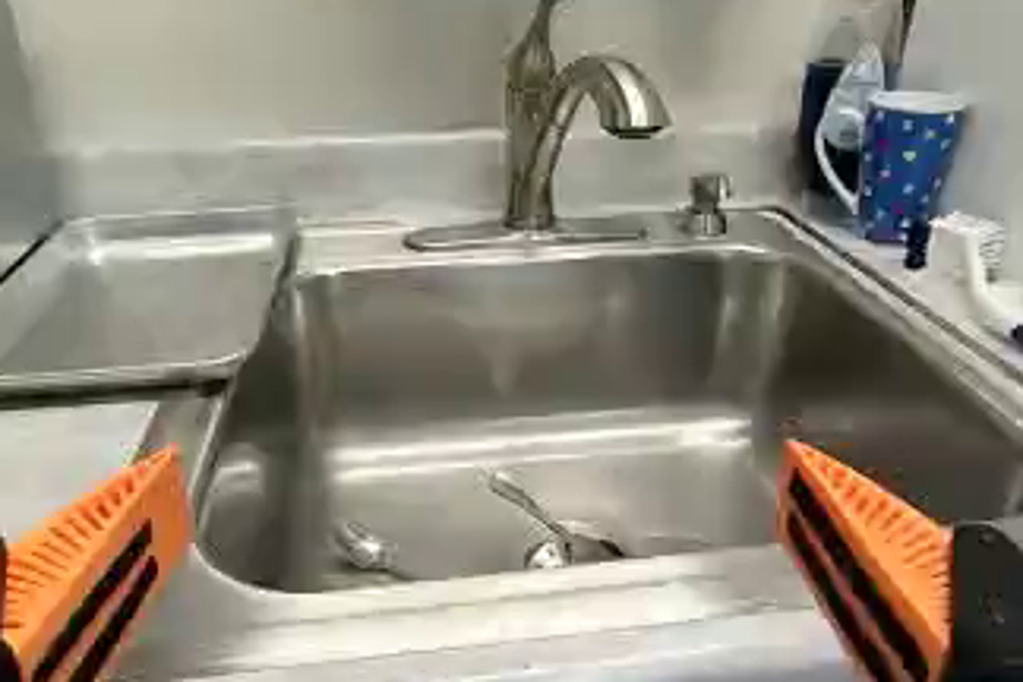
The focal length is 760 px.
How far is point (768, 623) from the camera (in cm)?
37.3
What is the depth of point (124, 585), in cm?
15.3
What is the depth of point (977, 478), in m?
0.53
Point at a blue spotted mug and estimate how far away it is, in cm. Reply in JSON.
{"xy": [914, 124], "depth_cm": 72.9}
